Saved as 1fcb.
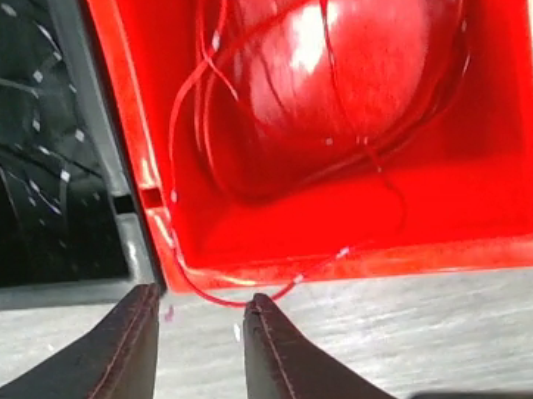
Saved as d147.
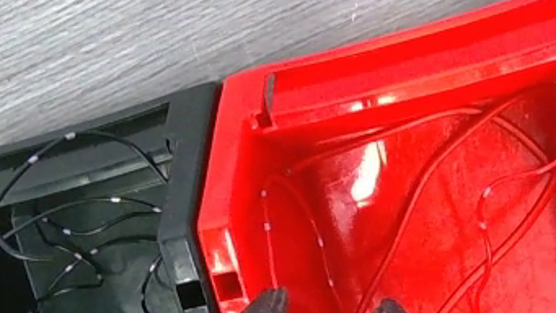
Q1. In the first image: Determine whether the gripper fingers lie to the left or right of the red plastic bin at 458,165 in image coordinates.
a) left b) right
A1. a) left

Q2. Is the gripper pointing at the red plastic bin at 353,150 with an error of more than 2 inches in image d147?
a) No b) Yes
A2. a) No

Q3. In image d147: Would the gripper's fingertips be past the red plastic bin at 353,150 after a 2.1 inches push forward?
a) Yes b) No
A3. b) No

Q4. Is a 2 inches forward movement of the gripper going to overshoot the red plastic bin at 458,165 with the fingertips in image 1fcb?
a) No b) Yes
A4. a) No

